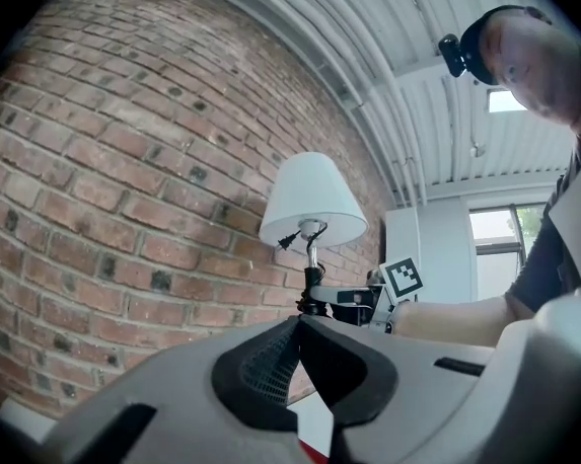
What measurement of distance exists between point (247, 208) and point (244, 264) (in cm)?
14.4

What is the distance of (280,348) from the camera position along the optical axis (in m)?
0.077

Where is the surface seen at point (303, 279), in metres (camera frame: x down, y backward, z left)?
(0.159, -0.501, -0.045)

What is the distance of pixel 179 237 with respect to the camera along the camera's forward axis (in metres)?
0.268

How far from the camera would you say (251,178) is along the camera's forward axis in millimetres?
401

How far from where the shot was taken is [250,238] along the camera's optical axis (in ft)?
1.256

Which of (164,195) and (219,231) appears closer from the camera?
(164,195)

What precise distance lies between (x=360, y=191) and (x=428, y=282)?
1662 millimetres

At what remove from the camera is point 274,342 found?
7.2 cm

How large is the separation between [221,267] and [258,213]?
6.67 inches

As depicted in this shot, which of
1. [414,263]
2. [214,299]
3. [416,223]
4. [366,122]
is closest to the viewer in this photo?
[414,263]

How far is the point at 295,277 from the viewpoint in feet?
1.560

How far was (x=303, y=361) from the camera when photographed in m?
0.090

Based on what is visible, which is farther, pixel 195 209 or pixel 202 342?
pixel 195 209

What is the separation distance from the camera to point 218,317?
0.298 meters

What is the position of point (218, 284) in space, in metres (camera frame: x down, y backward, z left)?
(0.114, -0.311, 0.160)

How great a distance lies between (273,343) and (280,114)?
664 millimetres

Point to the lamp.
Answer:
(312,209)
